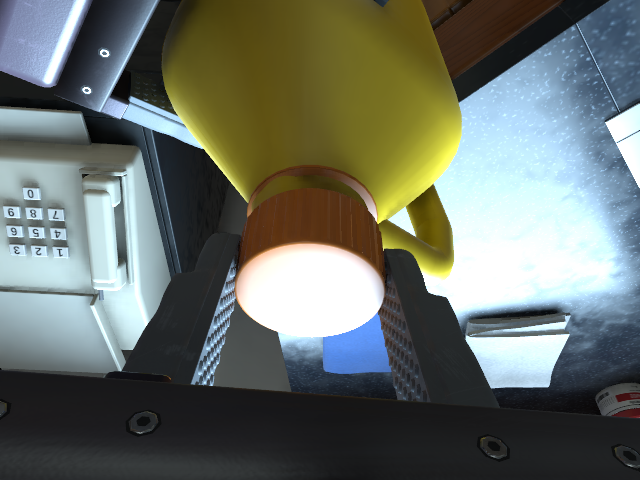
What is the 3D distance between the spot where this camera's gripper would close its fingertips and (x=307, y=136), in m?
0.04

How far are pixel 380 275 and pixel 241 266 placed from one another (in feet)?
0.14

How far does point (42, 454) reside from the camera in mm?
61

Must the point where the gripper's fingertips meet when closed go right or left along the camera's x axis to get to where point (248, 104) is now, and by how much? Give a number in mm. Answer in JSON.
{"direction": "left", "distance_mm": 22}

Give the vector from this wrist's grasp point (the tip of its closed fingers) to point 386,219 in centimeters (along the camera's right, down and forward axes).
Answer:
(3.1, -1.8, 3.2)

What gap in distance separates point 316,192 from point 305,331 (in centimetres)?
4.9

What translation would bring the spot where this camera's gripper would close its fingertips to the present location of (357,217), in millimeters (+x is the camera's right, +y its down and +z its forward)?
(15, -16, -16)

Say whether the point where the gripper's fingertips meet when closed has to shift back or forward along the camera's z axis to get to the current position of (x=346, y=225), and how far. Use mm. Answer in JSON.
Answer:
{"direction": "back", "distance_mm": 22}

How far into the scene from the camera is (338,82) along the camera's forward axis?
7.03 inches

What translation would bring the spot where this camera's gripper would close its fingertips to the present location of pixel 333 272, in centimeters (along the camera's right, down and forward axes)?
(0.7, 0.1, -2.2)

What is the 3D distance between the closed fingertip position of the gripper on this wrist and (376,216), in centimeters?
3.1

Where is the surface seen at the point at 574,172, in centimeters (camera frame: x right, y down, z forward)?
(24.3, -6.4, 45.5)

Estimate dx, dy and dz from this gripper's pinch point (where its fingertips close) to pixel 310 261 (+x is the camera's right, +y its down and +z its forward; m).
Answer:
(0.001, -0.003, -0.025)

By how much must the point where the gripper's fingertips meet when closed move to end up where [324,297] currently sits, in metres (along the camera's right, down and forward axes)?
(0.005, 0.009, -0.014)

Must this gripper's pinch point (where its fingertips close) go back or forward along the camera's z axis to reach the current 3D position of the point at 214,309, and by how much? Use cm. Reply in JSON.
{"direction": "back", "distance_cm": 4.7}

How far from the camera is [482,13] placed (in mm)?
500

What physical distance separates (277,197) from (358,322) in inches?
1.95

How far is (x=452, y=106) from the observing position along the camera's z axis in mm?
222

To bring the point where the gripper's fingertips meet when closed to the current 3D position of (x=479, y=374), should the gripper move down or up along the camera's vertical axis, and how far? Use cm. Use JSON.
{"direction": "down", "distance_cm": 2.0}

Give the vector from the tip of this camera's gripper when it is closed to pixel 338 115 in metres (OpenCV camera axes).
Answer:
(0.010, -0.055, 0.012)
